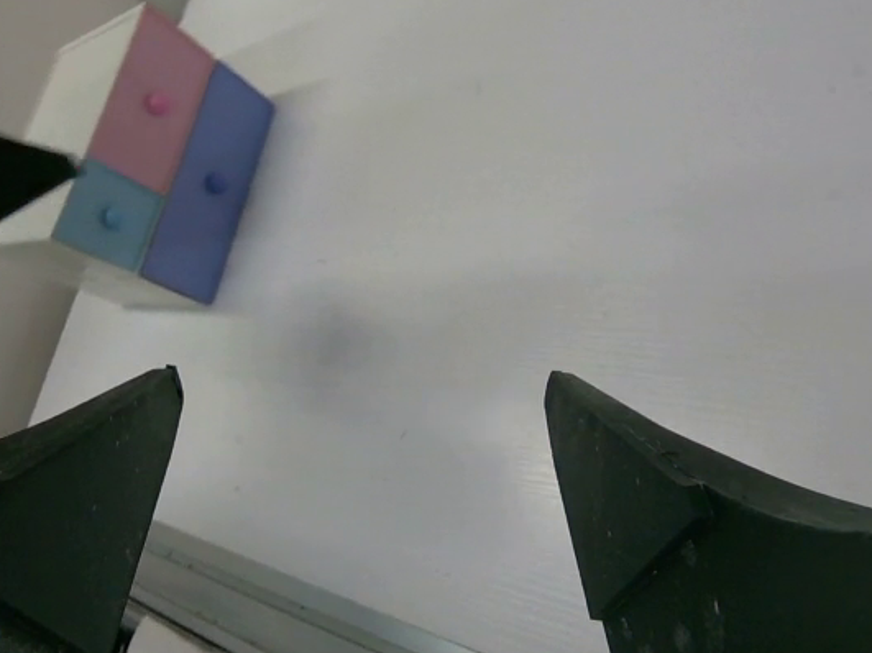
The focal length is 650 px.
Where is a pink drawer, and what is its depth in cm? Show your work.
Pixel: (145, 125)
Edges: (114, 85), (194, 116)
Span in pixels = √((194 - 114)² + (116 - 85)²) = 86 px
True span ≈ 7.3 cm
Distance = focal length · true span / span in pixels = 650 · 7.3 / 86 = 55.2 cm
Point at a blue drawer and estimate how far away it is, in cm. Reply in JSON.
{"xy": [189, 251], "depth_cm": 59.0}
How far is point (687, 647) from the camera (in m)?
0.080
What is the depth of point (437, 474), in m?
0.399
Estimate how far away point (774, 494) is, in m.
0.079
